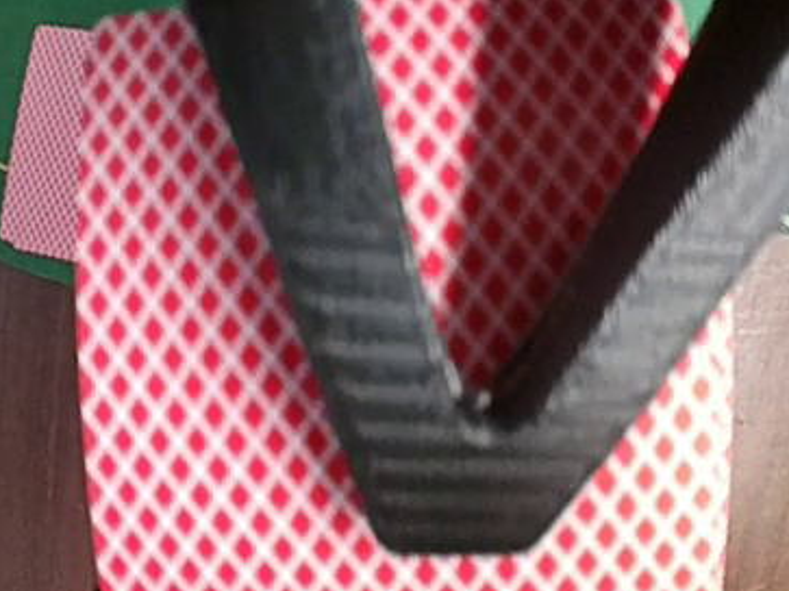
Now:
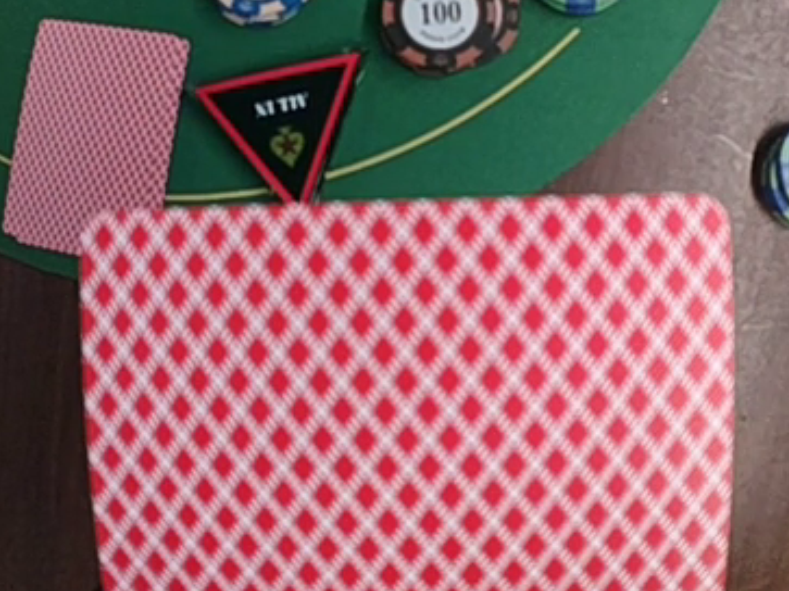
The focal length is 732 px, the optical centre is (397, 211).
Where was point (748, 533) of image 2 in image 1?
[746, 535]
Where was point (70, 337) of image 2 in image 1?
[66, 343]
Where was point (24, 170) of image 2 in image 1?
[21, 176]
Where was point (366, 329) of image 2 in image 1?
moved
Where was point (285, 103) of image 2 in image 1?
hidden
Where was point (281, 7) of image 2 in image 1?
hidden
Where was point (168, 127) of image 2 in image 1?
hidden
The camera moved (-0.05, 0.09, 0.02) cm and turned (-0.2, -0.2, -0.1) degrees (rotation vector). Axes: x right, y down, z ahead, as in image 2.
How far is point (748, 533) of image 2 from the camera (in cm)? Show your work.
Same point in image 1: (746, 535)
Lens distortion: too large to triangulate
Depth ~ 25.9 cm
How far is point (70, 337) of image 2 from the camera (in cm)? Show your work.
Same point in image 1: (66, 343)
Lens distortion: too large to triangulate
Depth ~ 27.1 cm
